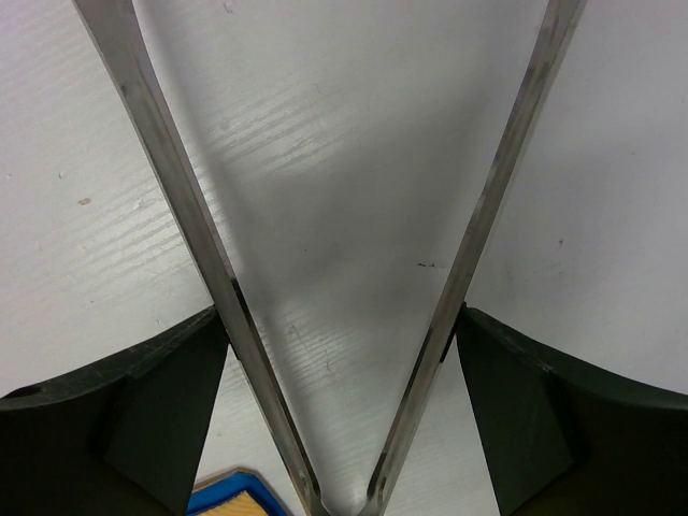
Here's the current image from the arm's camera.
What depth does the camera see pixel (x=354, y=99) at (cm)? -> 13.4 centimetres
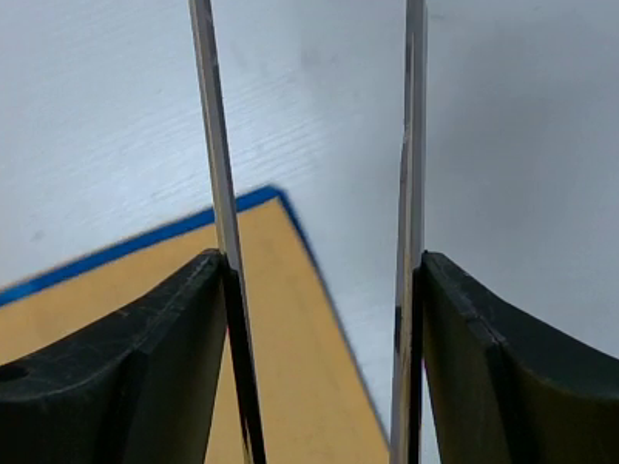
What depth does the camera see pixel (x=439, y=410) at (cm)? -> 12.2 centimetres
